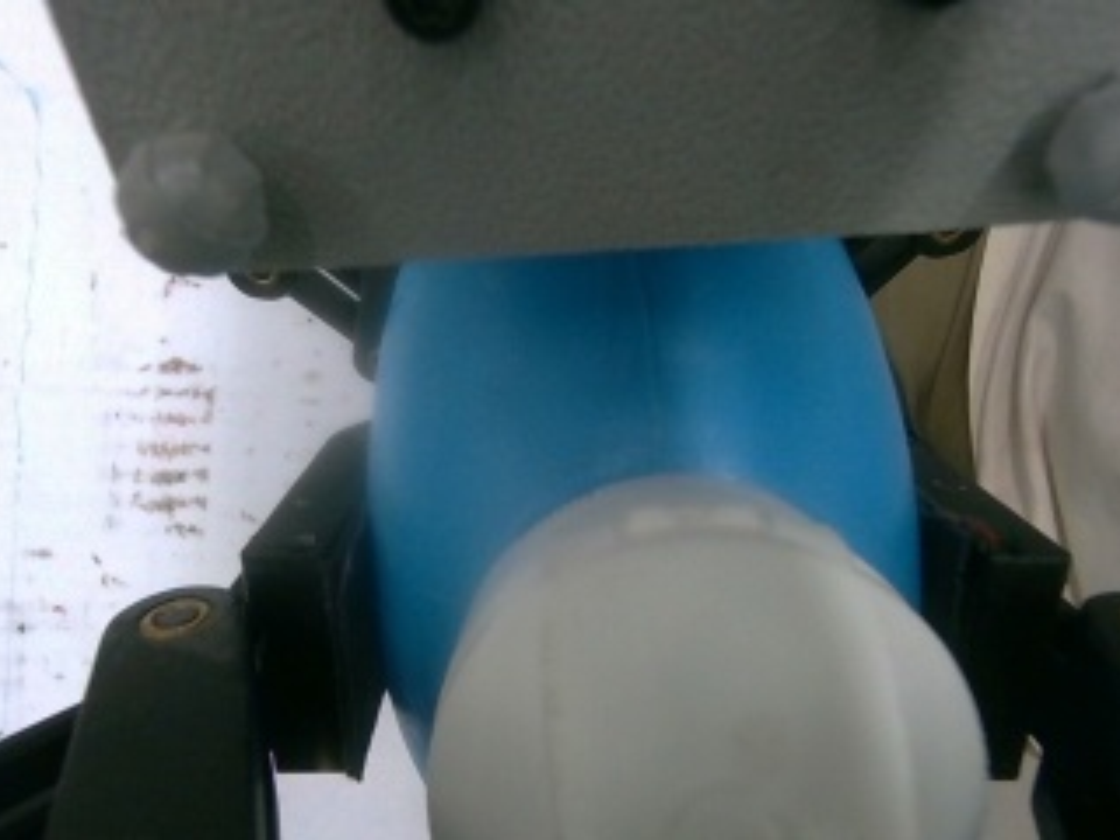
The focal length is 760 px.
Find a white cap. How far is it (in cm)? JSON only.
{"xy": [705, 687], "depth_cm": 5.2}
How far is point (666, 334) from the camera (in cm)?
7.3
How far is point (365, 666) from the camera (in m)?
0.081
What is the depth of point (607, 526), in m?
0.061
